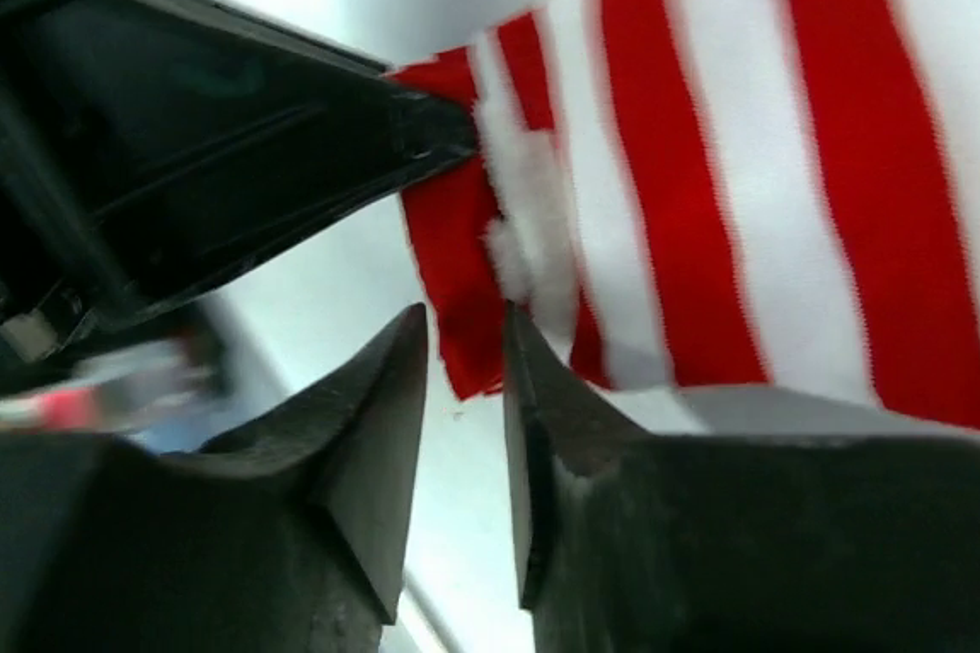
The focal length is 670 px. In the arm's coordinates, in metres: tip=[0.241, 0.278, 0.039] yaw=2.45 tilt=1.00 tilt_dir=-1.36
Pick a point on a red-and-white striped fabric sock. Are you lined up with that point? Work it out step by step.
Red-and-white striped fabric sock: at (743, 176)
Going straight down, the gripper lands at: (526, 302)
Error right in the picture ≈ 0.048 m
Error up in the picture ≈ 0.038 m
Picture right, in the arm's axes = (cos(yaw), sin(yaw)) = (cos(2.45), sin(2.45)) = (-0.770, 0.638)
Picture up, in the arm's axes = (-sin(yaw), cos(yaw)) = (-0.638, -0.770)
Move = error right · picture right + error up · picture up = 0.048 · (-0.770, 0.638) + 0.038 · (-0.638, -0.770) = (-0.061, 0.001) m
New position = tip + move = (0.241, 0.278) + (-0.061, 0.001) = (0.180, 0.279) m
Length of the move = √((-0.061)² + 0.001²) = 0.061 m
Lined up (within 0.02 m)? 0.061 ≥ 0.02, so no
